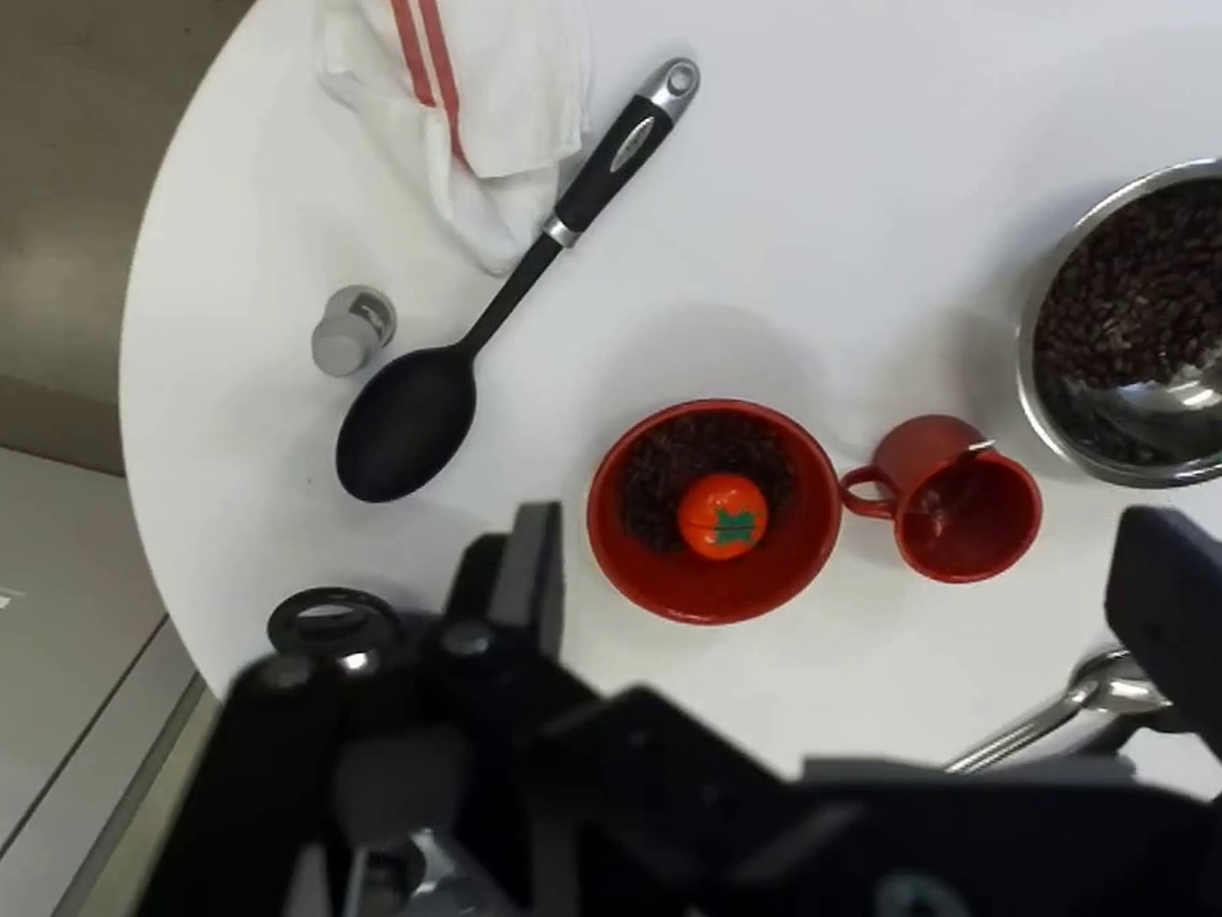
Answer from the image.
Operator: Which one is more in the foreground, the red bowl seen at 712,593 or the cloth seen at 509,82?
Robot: The cloth
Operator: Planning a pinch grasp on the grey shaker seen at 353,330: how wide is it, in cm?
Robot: About 4.2 cm
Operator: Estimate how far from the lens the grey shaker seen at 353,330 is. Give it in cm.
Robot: About 59.6 cm
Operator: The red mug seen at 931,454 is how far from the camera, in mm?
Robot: About 650 mm
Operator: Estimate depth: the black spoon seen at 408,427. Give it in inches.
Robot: About 25.3 in
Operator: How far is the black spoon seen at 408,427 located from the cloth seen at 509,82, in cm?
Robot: About 22.1 cm
